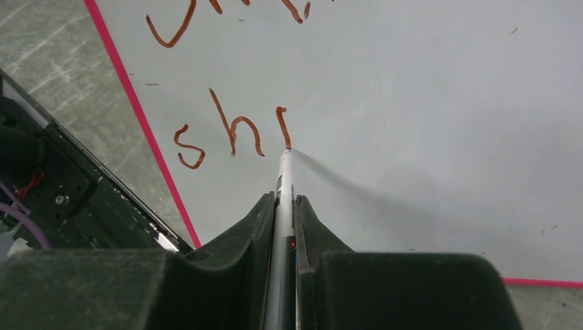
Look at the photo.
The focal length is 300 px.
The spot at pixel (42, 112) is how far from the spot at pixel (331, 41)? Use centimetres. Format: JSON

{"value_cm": 42.3}

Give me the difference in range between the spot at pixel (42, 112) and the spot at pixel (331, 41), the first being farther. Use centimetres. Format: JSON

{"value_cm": 23.2}

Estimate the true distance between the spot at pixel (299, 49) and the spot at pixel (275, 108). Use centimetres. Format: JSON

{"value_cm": 3.9}

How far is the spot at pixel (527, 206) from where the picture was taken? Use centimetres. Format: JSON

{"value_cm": 19.5}

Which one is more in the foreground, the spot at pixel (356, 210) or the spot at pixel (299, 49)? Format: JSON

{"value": "spot at pixel (299, 49)"}

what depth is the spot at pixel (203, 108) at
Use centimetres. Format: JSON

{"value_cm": 19.2}

